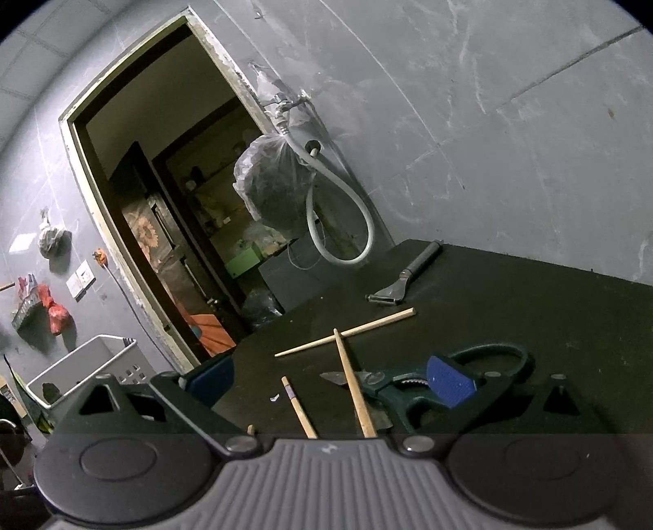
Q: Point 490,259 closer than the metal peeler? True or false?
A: true
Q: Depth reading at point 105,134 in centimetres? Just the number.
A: 126.7
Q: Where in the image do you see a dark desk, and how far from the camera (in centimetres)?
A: 530,318, 18.3cm
